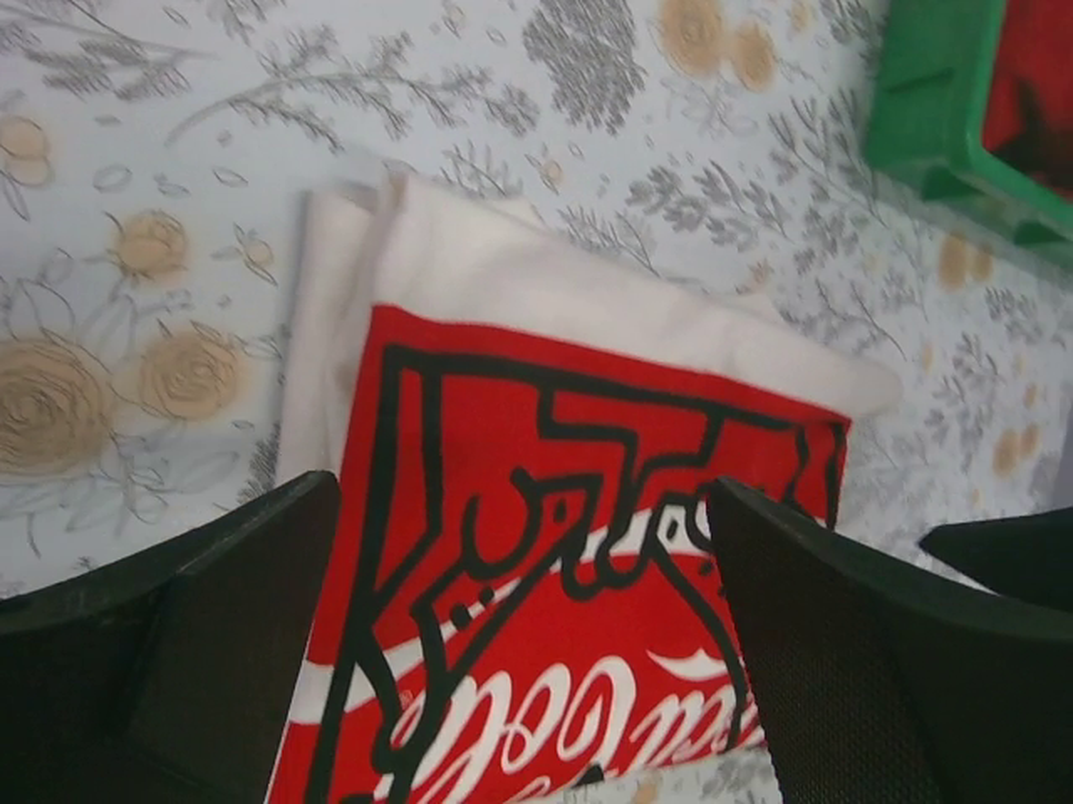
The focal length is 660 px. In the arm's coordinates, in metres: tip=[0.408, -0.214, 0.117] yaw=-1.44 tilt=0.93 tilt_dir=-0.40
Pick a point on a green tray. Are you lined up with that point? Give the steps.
Green tray: pixel (933, 92)
Going straight down, the gripper lands at: (408, 448)
Error right in the image ~ 0.276 m
Error up in the image ~ 0.152 m
Image right, in the arm's axes = (cos(yaw), sin(yaw)) = (cos(-1.44), sin(-1.44)) = (0.130, -0.991)
Image up, in the arm's axes = (-sin(yaw), cos(yaw)) = (0.991, 0.130)
Move = error right * image right + error up * image up = 0.276 * (0.130, -0.991) + 0.152 * (0.991, 0.130) = (0.187, -0.254) m
Goal = tip + move = (0.408, -0.214) + (0.187, -0.254) = (0.595, -0.468) m
Length of the move = sqrt(0.187**2 + (-0.254)**2) = 0.315 m
Lined up (within 0.02 m)? 0.315 >= 0.02, so no
